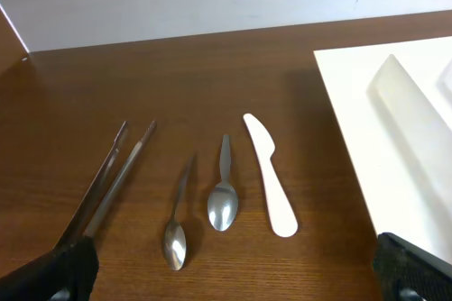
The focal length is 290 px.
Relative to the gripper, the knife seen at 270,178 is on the right.
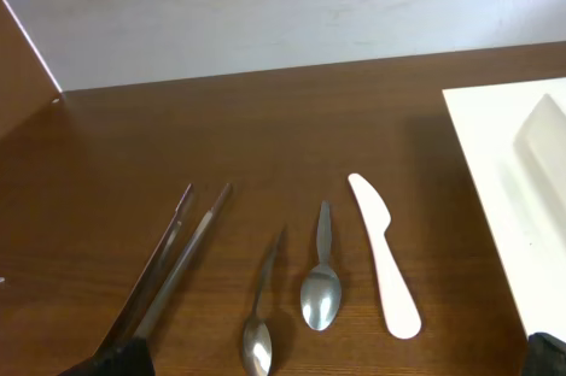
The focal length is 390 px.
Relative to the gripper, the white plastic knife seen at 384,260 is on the right.
